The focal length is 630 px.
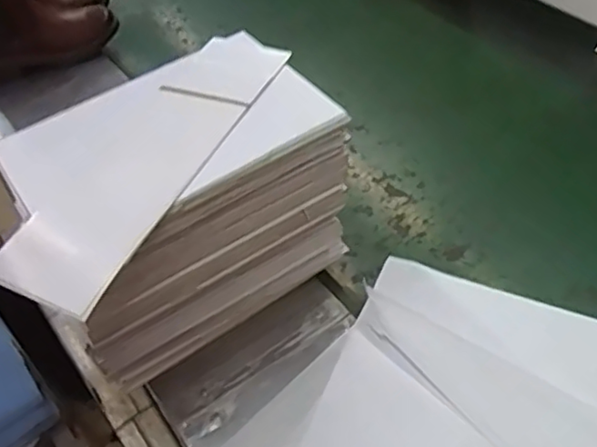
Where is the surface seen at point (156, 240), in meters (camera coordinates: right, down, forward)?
(-0.126, 0.015, 0.558)

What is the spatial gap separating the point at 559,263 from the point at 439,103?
15.78 inches

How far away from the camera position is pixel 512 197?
3.205ft

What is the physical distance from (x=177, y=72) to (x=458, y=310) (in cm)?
41.4

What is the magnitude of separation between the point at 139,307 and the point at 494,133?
716 mm

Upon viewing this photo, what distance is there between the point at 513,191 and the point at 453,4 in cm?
49.2

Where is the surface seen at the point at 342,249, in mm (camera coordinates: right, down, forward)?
(53, 31, 746)

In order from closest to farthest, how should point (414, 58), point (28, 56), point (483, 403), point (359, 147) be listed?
point (483, 403), point (359, 147), point (28, 56), point (414, 58)

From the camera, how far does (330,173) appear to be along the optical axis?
642 mm

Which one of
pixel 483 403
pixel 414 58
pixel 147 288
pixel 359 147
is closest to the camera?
pixel 147 288

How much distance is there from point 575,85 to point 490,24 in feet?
0.716

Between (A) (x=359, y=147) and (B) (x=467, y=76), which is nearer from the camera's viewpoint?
(A) (x=359, y=147)

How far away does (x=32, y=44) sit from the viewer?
110.3 cm

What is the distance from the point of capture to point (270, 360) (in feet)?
2.290

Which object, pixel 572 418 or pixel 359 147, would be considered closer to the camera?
pixel 572 418

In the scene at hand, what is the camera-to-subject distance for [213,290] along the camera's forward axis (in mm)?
647

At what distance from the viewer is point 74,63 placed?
3.724 feet

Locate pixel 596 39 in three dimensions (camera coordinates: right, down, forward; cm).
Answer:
(53.7, -33.2, 112.8)

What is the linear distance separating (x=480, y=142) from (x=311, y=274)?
464 mm

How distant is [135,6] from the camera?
127.6 centimetres

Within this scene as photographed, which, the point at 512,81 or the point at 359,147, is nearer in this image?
the point at 359,147

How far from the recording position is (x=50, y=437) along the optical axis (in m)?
0.913

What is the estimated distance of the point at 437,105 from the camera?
3.681 feet
